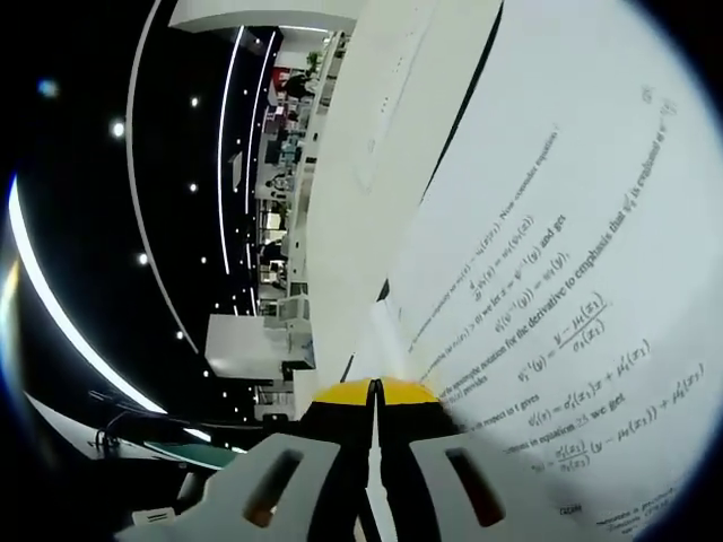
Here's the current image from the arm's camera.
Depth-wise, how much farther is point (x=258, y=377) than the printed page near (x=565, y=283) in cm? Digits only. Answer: 401.5
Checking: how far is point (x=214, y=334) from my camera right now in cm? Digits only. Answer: 378.2
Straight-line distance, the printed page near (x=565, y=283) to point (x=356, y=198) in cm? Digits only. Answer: 25.5
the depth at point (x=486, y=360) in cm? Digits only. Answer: 7.3
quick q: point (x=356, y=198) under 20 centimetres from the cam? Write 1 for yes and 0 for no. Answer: 0
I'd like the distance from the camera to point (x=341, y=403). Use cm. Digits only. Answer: 8.2
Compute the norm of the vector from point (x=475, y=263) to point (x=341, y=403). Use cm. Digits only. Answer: 7.3
